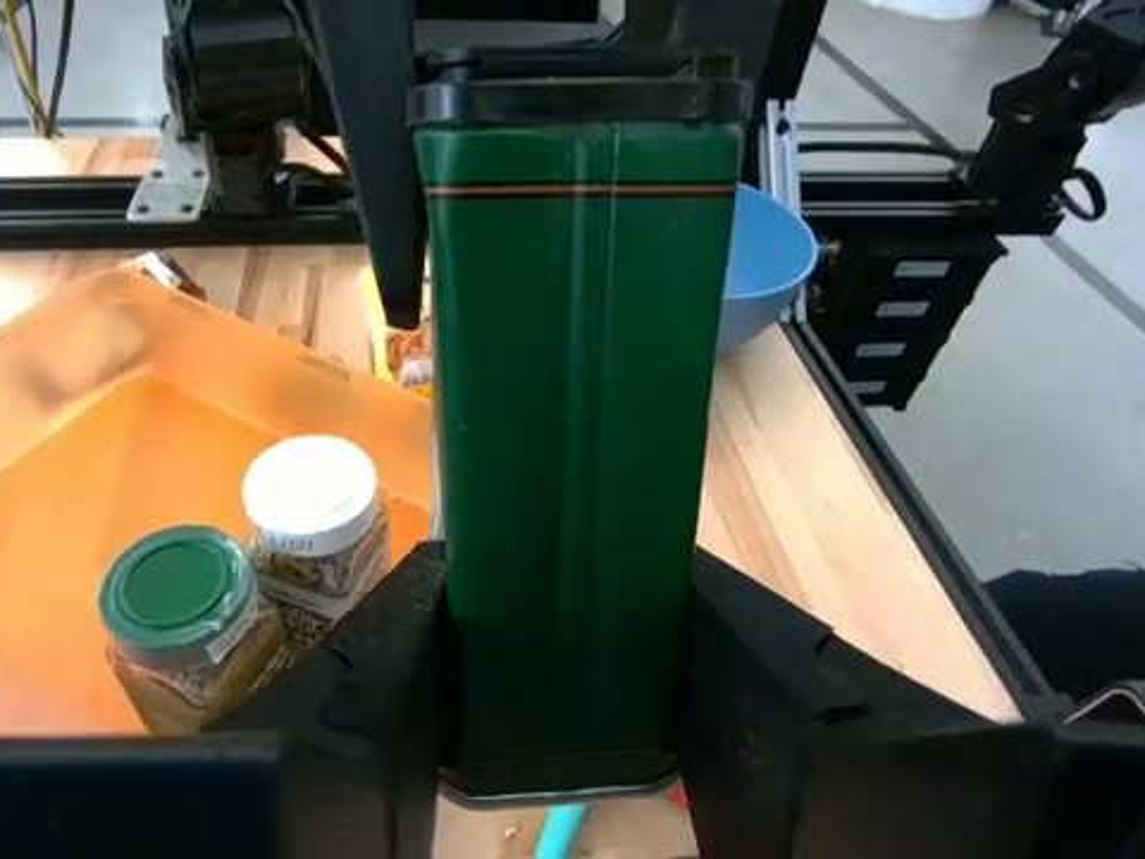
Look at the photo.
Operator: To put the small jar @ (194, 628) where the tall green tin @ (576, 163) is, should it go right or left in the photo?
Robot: Right.
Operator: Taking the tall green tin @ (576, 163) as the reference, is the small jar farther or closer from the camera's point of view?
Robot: Farther.
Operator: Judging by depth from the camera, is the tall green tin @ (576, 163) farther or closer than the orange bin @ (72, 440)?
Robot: Closer.
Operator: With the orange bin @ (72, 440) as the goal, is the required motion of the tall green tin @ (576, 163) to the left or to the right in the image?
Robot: Left.
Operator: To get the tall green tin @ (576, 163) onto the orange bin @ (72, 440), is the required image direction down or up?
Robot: Down.
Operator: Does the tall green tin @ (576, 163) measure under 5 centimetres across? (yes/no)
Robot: Yes.
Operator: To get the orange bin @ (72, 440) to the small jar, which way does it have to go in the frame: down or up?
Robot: Down.
